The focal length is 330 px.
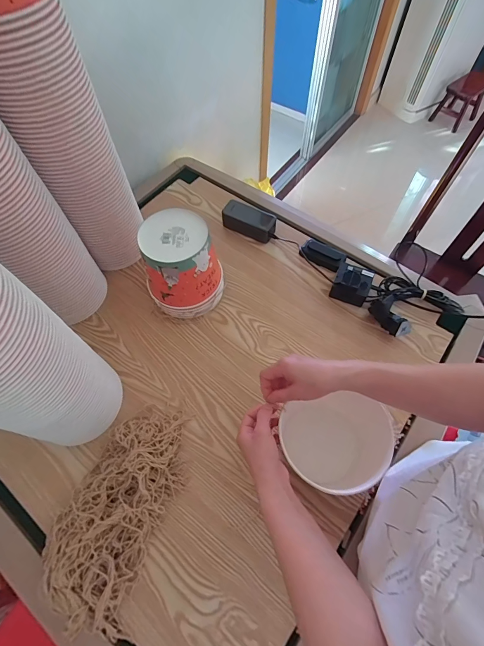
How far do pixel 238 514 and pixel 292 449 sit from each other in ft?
0.472

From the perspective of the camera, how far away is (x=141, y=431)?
0.554m

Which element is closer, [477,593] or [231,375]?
[477,593]

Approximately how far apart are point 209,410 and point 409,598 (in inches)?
15.79

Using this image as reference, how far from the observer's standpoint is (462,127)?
7.247 ft

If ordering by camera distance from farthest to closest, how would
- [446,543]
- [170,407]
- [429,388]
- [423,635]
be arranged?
[170,407]
[429,388]
[446,543]
[423,635]

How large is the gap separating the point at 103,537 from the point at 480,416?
0.546m

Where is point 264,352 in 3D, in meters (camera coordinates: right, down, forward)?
(0.048, 0.061, 0.678)

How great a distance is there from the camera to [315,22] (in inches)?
71.90

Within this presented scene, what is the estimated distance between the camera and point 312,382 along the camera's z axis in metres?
0.429

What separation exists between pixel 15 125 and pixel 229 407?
56.4 centimetres

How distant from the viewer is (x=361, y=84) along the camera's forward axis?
217.2 cm

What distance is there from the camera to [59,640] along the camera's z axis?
47.3 cm

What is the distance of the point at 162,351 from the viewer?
0.682m

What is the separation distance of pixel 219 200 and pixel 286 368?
1.937 feet

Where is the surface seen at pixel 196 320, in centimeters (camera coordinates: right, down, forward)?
(-10.0, -0.5, 71.3)

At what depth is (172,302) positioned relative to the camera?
66.3 cm

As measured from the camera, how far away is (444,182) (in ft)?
3.549

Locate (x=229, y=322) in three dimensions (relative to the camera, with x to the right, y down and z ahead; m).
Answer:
(-0.027, -0.001, 0.712)

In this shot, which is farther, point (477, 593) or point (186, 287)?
point (186, 287)

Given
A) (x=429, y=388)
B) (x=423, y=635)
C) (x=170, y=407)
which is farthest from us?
(x=170, y=407)

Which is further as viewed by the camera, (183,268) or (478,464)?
(183,268)

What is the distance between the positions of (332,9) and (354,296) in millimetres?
1919
